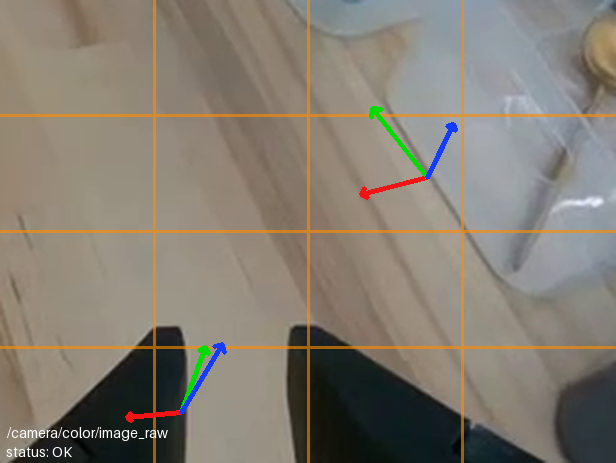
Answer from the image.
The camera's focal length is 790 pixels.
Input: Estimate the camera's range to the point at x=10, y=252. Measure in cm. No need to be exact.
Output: 26
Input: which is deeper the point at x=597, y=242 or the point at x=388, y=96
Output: point at x=388, y=96
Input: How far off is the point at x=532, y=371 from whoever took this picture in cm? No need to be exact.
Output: 34
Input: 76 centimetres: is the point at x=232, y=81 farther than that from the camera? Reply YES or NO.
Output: NO
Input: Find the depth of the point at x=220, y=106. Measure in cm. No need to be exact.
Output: 33
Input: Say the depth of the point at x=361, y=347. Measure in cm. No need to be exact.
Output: 31
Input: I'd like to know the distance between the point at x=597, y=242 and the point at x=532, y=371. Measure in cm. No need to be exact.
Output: 6
